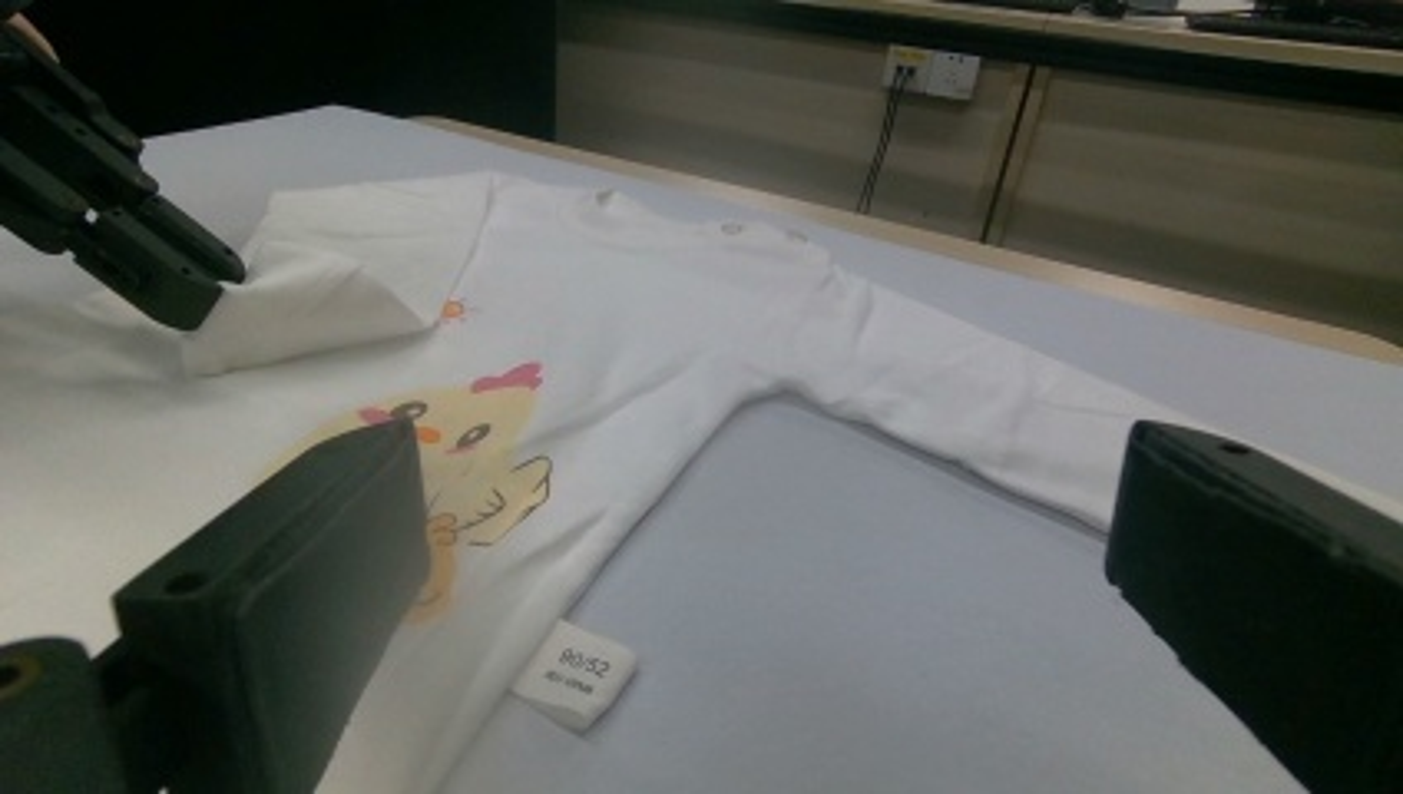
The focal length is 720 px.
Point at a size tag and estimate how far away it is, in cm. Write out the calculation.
Location: (570, 673)
Opposite edges: (550, 714), (602, 637)
Apparent size = sqrt((602 - 550)**2 + (714 - 637)**2) = 93 px
Real size ~ 2.1 cm
Distance = focal length * real size / apparent size = 720 * 2.1 / 93 = 16.3 cm
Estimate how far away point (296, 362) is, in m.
0.270
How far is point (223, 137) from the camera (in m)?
0.530
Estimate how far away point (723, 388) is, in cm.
27.4
